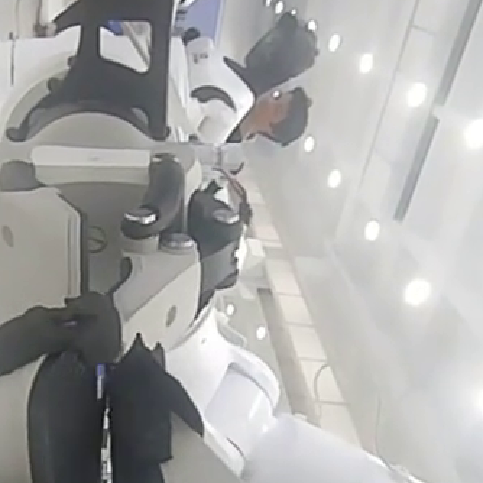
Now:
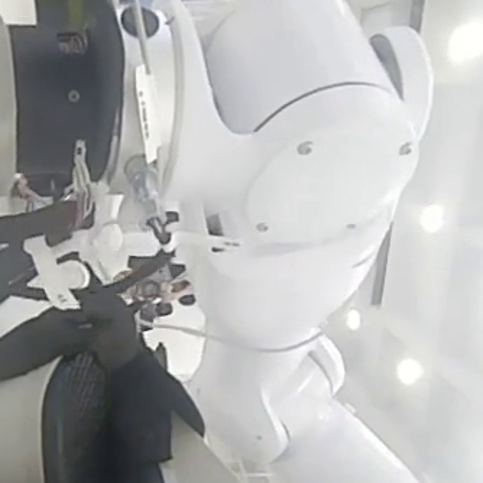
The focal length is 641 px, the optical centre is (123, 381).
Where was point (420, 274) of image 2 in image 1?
[450, 193]
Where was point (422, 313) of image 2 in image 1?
[444, 235]
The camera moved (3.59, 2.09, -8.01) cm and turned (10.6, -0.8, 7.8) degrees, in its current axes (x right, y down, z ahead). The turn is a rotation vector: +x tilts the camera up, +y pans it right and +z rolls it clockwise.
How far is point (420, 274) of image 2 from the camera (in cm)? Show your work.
Match in image 1: (450, 193)
Lens distortion: small
Without the rotation = (450, 193) rotated by (-10.6, 0.8, -7.8) degrees = (428, 274)
Parallax in x = 428 - 420 = 8 px, too small to triangulate
Depth: about 556.0 cm
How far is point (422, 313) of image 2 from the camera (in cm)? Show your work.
Match in image 1: (444, 235)
Lens distortion: small
Without the rotation = (444, 235) rotated by (-10.6, 0.8, -7.8) degrees = (431, 314)
Parallax in x = 431 - 422 = 9 px, too small to triangulate
Depth: about 555.0 cm
